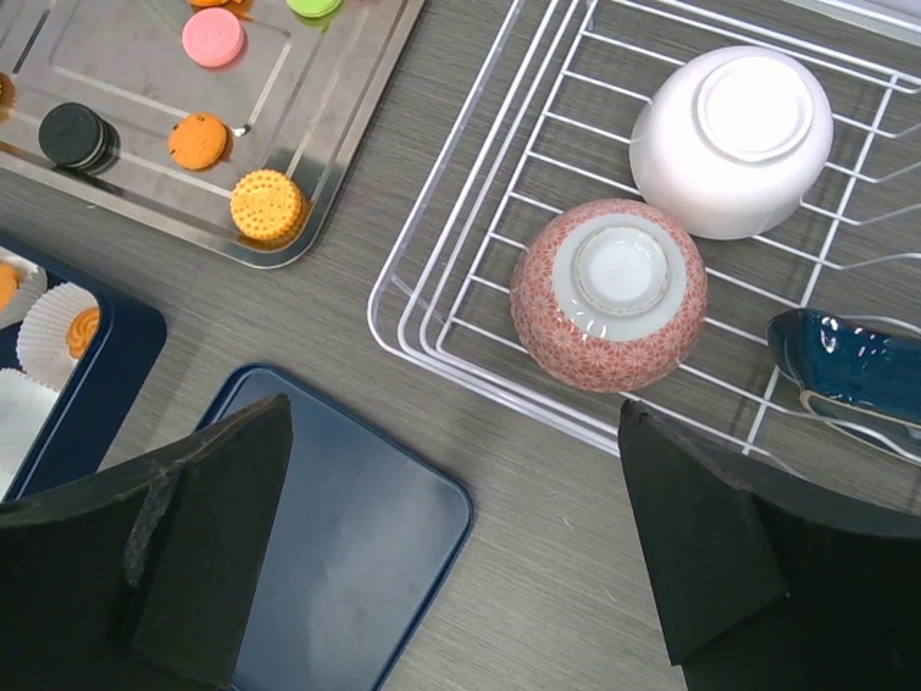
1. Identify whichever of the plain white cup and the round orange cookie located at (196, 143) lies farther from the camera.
the round orange cookie
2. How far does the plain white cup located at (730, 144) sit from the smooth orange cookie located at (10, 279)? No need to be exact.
~18 inches
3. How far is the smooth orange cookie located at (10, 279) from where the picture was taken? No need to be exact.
~15 inches
